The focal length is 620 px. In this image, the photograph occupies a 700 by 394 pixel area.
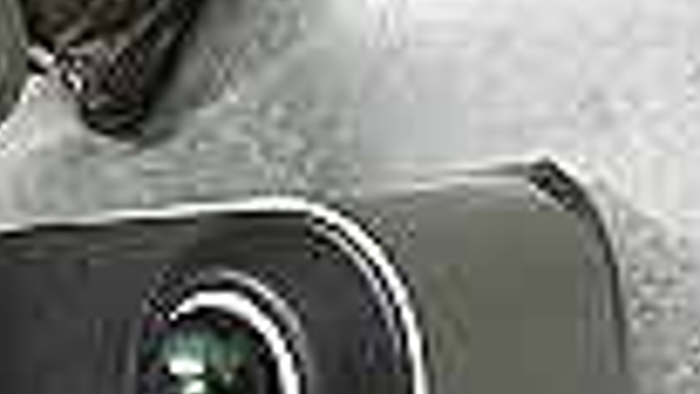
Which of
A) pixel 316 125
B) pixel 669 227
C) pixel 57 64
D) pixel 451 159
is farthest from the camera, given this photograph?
pixel 57 64

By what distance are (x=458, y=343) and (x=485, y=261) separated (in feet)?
0.11

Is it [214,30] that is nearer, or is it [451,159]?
[451,159]

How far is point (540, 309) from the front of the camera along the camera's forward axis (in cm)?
19.7

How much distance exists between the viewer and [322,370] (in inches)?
5.88

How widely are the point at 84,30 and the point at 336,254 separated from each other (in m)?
0.47

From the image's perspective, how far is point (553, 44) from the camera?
0.41 metres

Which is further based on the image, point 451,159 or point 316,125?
point 316,125

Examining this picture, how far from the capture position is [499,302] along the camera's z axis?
0.18m

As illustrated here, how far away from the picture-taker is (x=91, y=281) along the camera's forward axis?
216mm

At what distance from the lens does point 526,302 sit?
192mm

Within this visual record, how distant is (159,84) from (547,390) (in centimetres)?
50.2

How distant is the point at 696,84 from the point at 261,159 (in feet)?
1.02

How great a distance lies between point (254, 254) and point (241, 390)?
0.121 ft

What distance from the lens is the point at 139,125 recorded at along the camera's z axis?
0.60m

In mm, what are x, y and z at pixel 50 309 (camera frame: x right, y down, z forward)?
(-116, 44, 227)

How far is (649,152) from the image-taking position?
0.38m

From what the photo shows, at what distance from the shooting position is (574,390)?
20.3cm

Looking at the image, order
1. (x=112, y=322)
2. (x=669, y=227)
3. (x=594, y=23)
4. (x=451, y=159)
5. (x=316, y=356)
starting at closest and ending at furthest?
(x=316, y=356) < (x=112, y=322) < (x=669, y=227) < (x=594, y=23) < (x=451, y=159)

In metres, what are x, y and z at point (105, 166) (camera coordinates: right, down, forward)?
(-0.260, -0.033, 0.630)

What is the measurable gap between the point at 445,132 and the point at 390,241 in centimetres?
29.1

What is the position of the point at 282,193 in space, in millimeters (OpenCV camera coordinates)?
(-57, -3, 509)
